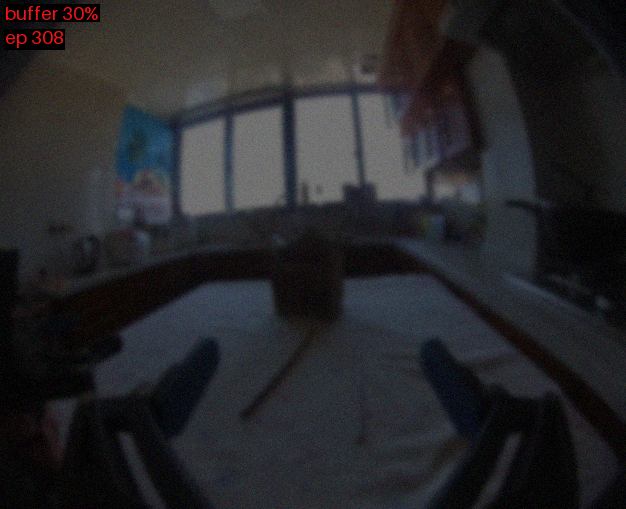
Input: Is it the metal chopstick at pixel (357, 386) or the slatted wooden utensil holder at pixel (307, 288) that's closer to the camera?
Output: The metal chopstick
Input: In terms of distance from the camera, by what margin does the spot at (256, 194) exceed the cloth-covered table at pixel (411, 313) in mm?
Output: 1795 millimetres
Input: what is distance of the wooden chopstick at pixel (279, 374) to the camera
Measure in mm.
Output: 299 millimetres
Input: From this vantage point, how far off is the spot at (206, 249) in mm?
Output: 1670 millimetres
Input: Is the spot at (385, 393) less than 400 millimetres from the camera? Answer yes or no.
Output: Yes
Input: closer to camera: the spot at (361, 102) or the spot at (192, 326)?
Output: The spot at (192, 326)
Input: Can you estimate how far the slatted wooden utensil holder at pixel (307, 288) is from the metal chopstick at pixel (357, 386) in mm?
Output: 252 millimetres
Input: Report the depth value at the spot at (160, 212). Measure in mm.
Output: 2068 millimetres
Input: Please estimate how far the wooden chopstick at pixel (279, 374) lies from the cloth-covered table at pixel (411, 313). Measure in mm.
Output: 308 millimetres
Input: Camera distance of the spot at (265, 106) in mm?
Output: 2023 millimetres
